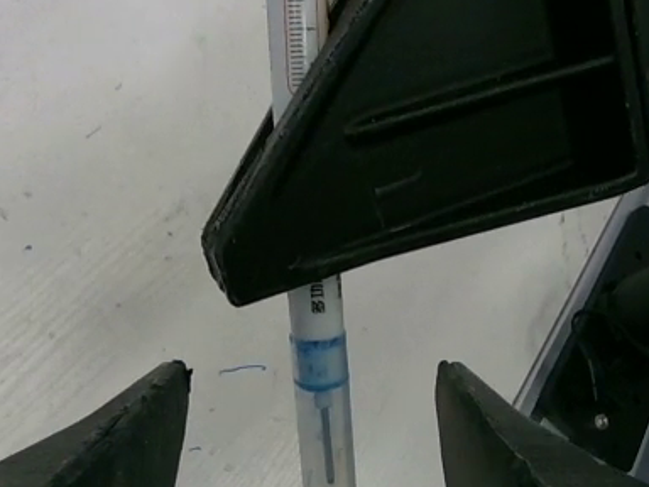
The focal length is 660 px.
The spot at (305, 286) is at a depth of 5.0 inches.
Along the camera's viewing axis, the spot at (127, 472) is 4.1 inches out.
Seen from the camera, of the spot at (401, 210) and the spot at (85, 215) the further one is the spot at (85, 215).
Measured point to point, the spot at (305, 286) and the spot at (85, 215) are 9.1 inches apart.
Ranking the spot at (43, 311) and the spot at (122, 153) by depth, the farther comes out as the spot at (122, 153).
